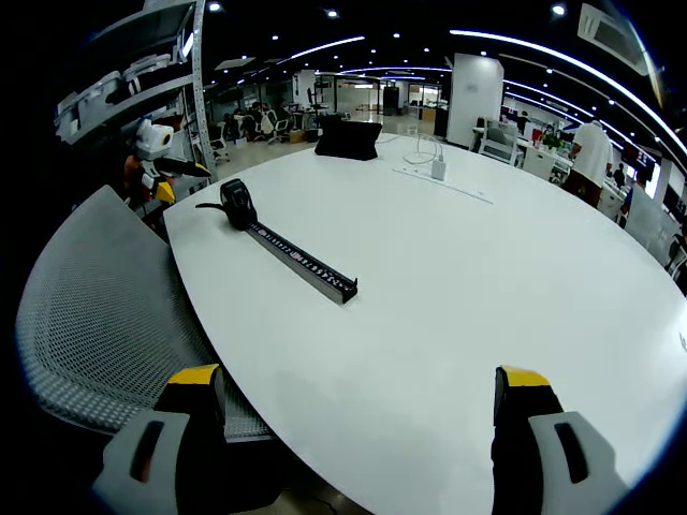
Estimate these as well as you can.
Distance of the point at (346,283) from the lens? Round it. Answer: Roughly 0.26 metres.
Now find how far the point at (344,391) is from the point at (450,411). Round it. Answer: Roughly 0.10 metres.
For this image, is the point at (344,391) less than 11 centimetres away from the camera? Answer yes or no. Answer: No.
